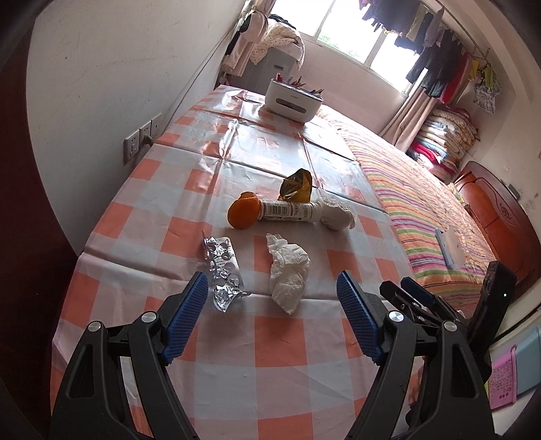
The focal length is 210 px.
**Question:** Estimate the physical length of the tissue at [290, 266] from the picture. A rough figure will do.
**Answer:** Looks like 3 inches.

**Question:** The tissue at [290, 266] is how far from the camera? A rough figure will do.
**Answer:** Roughly 9 inches.

